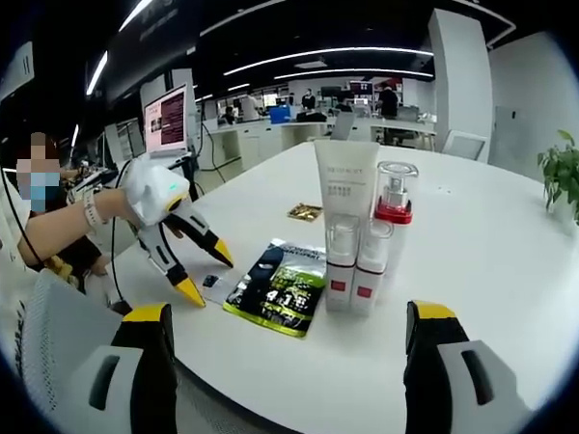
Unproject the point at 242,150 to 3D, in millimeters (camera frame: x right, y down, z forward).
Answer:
(-706, -997, 2916)

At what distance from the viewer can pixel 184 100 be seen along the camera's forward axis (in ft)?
1.653

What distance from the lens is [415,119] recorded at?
279.4cm

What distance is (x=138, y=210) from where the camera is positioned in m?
0.186

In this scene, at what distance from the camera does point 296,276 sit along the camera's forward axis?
0.912ft

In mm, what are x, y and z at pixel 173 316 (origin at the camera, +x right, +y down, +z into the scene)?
(-162, 140, 227)

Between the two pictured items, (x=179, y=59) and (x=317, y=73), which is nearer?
(x=179, y=59)

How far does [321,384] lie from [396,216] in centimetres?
17.6

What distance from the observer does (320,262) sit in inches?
11.74

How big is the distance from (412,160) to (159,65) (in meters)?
0.979

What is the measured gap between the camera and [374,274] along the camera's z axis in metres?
0.170

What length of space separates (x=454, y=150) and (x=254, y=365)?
1.328 m

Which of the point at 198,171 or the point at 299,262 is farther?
the point at 198,171

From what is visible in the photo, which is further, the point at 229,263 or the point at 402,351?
the point at 229,263

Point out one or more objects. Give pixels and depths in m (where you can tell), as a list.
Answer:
- red-collared pump bottle (394, 210): 0.168 m
- white tube (345, 191): 0.182 m
- white table (485, 273)

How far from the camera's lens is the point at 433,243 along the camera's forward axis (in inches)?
11.59

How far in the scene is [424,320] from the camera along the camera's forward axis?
71 millimetres

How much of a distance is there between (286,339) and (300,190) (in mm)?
406
